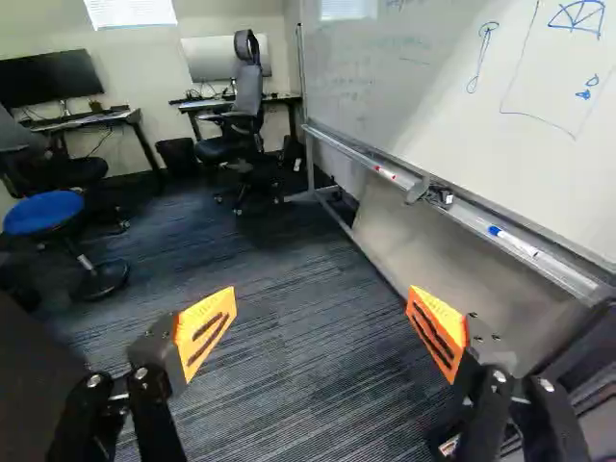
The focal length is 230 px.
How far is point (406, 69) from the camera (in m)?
0.767
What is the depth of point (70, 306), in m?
1.249
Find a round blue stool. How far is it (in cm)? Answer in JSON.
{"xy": [106, 276], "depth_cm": 133.7}
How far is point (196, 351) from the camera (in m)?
0.136
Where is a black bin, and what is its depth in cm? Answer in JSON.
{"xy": [176, 151], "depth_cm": 252.2}
